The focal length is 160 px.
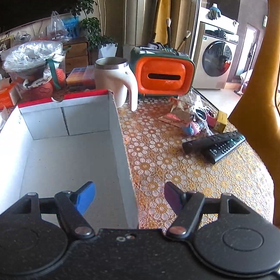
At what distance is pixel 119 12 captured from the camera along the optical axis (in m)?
1.34

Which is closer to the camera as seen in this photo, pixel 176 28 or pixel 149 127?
pixel 149 127

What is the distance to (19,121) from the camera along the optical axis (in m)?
0.26

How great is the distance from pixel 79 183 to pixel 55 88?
1.196 feet

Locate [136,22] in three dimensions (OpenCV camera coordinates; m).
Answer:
(-0.017, -1.184, 1.293)

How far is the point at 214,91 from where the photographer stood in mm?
1868

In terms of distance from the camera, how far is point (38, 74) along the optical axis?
1.331ft

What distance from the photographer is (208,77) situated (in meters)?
1.71

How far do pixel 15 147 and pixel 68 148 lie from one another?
119 mm

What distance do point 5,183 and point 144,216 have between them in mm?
247

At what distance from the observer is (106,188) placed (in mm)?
268

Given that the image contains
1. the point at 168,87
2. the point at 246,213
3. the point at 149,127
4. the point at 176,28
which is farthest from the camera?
the point at 176,28

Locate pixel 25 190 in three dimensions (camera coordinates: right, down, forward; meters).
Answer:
(-0.219, 0.095, 0.240)

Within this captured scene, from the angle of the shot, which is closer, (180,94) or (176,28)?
(180,94)

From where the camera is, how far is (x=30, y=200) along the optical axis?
0.07 meters

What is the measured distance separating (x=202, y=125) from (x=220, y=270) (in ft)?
1.27

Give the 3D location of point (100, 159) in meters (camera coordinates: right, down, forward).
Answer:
(-0.079, 0.039, 0.311)

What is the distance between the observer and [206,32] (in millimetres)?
1281

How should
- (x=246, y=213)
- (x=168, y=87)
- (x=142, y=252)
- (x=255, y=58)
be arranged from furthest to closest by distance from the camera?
(x=255, y=58) → (x=168, y=87) → (x=246, y=213) → (x=142, y=252)

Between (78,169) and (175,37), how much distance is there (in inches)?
60.92

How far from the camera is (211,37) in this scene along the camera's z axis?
1.34m

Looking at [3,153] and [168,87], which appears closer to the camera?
[3,153]

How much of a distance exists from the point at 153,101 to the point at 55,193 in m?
0.37
